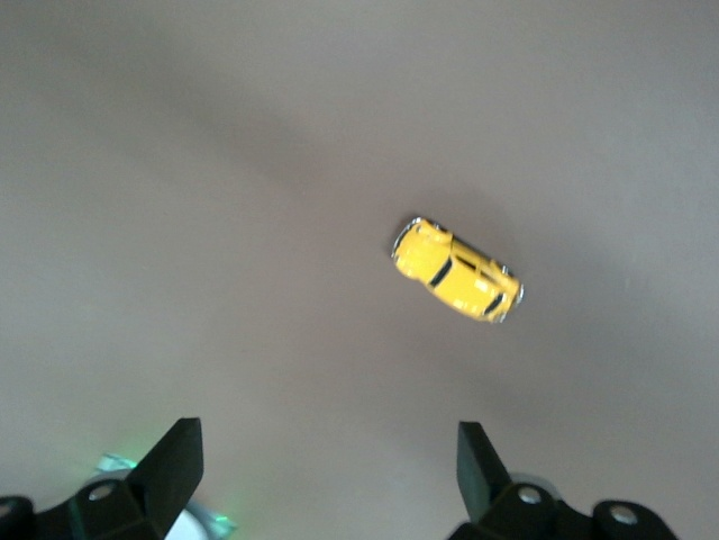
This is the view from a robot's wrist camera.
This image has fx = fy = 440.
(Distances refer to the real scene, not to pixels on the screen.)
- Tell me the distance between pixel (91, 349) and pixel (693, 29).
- Estimated: 61.0 cm.
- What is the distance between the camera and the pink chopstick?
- I don't see the pink chopstick anywhere in the frame.
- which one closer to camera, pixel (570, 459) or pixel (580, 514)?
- I'd say pixel (580, 514).
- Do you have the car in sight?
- yes
